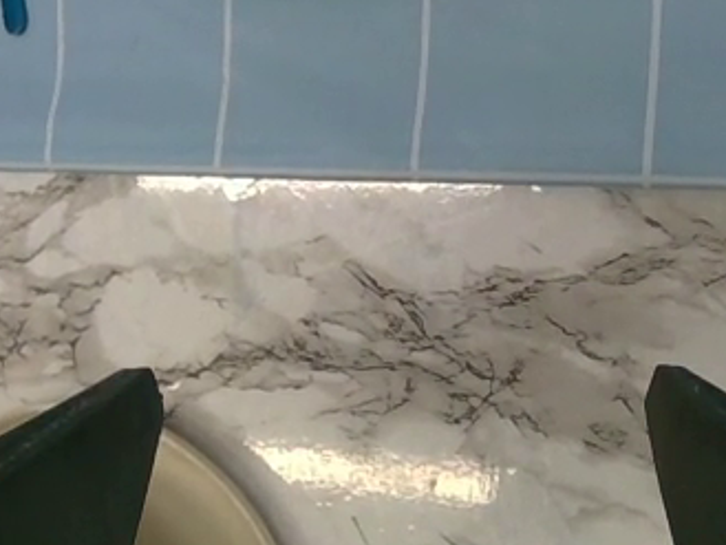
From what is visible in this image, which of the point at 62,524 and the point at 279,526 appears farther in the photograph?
the point at 279,526

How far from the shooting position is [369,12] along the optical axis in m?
0.323

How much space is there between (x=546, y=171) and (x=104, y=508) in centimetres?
21.1

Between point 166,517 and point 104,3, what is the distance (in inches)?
8.39

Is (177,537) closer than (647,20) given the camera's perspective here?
No

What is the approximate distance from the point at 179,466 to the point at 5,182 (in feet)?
0.499

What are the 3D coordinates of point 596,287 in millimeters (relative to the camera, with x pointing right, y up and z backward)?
(83, -5, -301)

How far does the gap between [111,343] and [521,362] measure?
0.180 meters

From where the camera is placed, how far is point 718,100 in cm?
27.7

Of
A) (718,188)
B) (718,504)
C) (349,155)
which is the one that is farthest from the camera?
(349,155)

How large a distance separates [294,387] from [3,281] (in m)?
0.151

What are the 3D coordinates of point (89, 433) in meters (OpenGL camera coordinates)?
(-0.038, -0.022, -0.124)

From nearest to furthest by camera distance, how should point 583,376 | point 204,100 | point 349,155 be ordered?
point 583,376, point 349,155, point 204,100

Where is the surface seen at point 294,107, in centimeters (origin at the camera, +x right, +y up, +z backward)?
(-2.6, 6.4, -33.6)

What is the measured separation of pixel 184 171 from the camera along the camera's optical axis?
35.6 centimetres

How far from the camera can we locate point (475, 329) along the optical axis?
12.60 inches

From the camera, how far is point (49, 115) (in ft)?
1.247

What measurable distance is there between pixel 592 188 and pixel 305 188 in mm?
111

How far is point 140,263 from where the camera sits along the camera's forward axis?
0.375m

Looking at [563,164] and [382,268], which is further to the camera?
[382,268]

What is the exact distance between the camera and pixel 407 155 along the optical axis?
32.0 centimetres

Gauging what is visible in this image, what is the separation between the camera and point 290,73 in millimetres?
336

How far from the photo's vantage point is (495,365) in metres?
0.319
